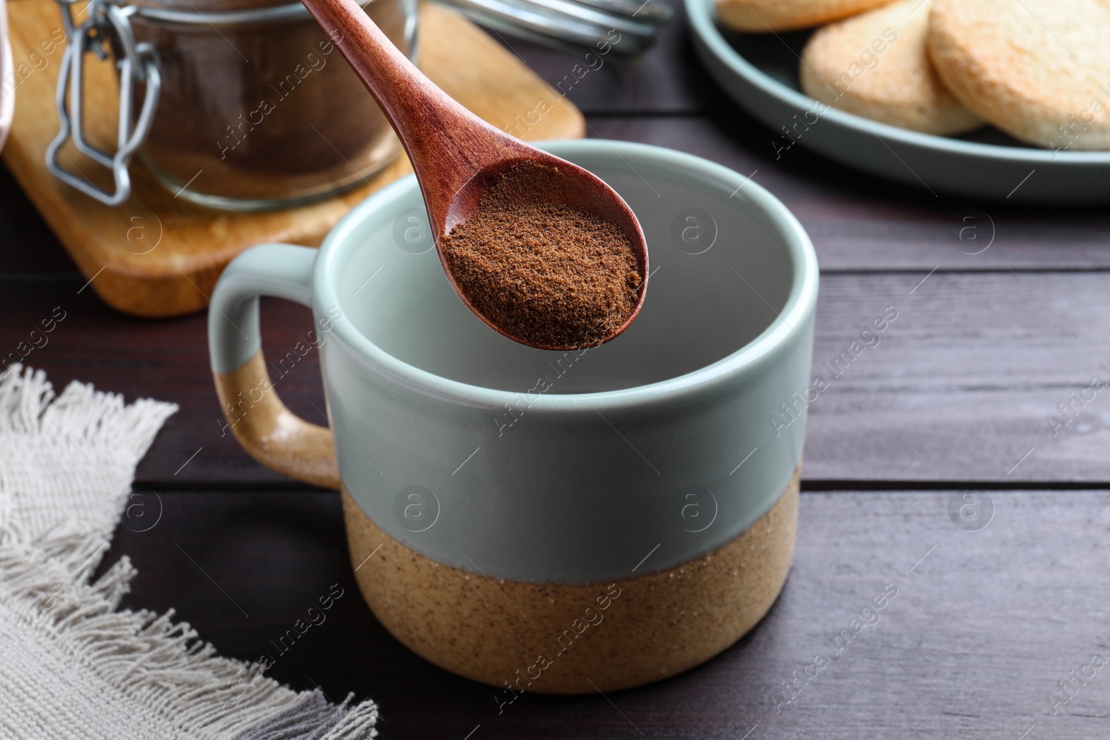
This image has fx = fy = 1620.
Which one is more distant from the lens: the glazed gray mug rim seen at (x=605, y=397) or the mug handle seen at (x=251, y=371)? The mug handle
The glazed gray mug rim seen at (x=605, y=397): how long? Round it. Approx. 4 inches
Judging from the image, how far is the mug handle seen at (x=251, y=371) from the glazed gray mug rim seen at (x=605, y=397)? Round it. Approx. 4 inches
